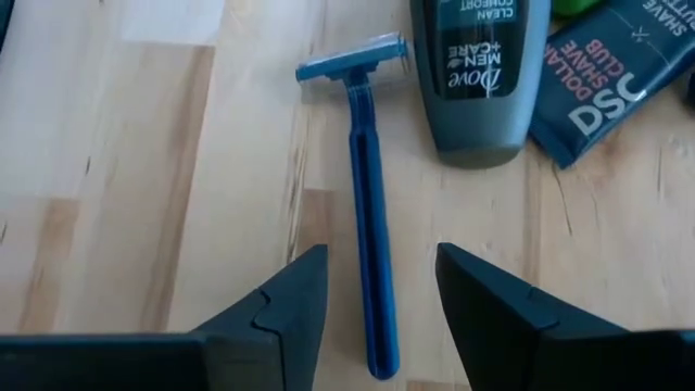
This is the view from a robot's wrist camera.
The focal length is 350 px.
The camera's distance to the grey tube located at column 477, row 75 comes out to 11 centimeters.
Ranking the surface at column 451, row 291 and the surface at column 299, row 156 by depth, the farther comes out as the surface at column 299, row 156.
The blue razor located at column 369, row 217 sits 12 centimeters from the camera.
The surface at column 229, row 127 appears at a camera distance of 14 centimeters.
The estimated depth of the surface at column 247, row 222 from the camera is 13 centimeters.
The distance between the lens and the surface at column 285, row 368 is 6 centimeters.
